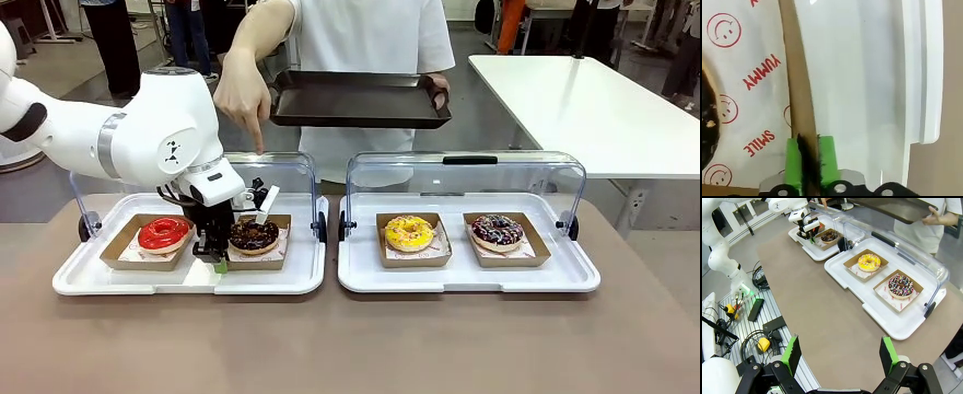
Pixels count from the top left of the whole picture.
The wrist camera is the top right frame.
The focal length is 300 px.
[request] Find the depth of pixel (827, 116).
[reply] about 0.168 m
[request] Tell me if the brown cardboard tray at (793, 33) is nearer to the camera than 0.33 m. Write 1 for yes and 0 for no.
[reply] 1
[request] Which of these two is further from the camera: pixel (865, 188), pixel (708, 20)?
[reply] pixel (708, 20)
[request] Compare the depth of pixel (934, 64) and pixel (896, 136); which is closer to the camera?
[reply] pixel (934, 64)
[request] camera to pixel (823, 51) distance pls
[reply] about 0.152 m
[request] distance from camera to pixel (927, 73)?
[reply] about 0.138 m
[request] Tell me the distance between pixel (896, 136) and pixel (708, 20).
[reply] about 0.119 m
